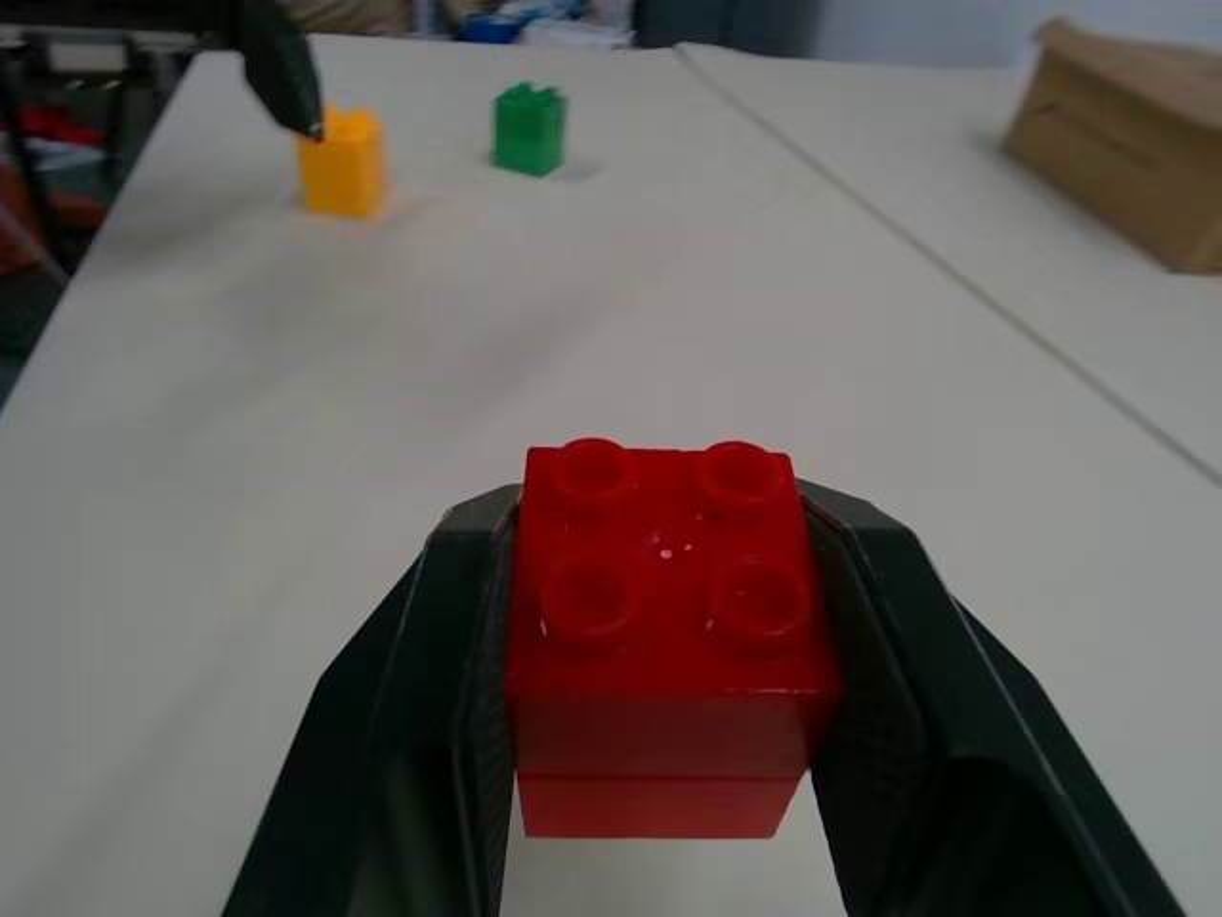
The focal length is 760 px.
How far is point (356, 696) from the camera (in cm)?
6.0
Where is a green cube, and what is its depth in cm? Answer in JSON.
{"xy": [529, 128], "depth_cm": 41.0}
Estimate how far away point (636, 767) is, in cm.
8.0
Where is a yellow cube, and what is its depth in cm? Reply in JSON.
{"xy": [344, 161], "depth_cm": 33.5}
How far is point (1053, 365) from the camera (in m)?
0.324
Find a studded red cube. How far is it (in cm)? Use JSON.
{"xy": [659, 633], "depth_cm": 7.2}
